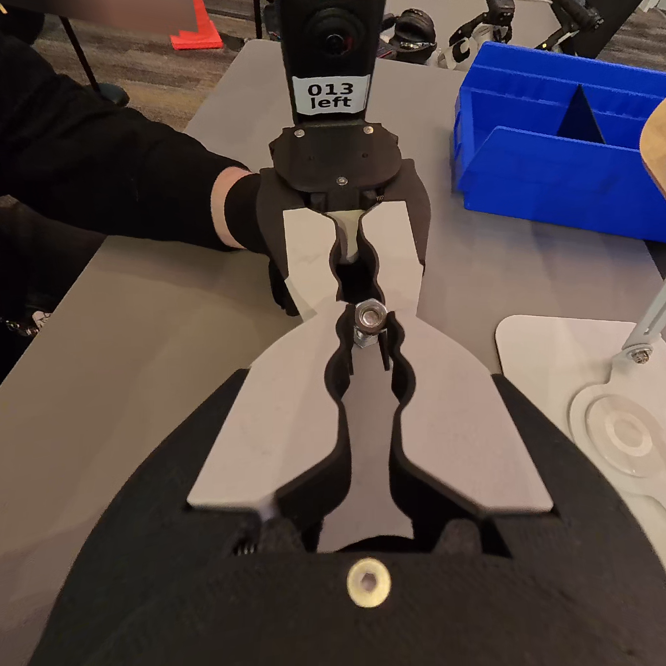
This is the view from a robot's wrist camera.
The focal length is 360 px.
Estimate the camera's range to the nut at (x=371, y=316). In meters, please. Around 0.144 meters.
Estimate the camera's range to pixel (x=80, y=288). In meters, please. Around 0.331 meters.
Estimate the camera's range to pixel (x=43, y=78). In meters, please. Around 0.318 meters.
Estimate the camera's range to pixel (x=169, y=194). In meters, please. Around 0.327 meters.
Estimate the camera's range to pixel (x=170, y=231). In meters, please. Around 0.348 meters.
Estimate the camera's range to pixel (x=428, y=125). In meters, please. Around 0.508 meters.
